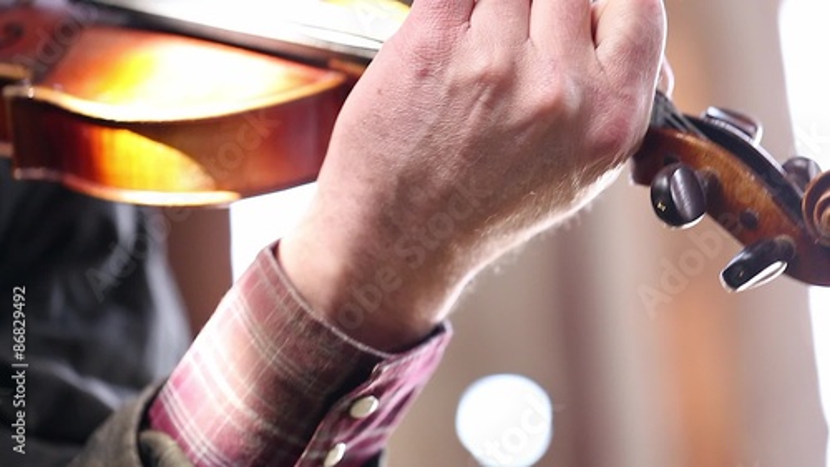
From the camera, how far is the tuning peg near [759, 263] (centimetres)? Just the number.
42.7
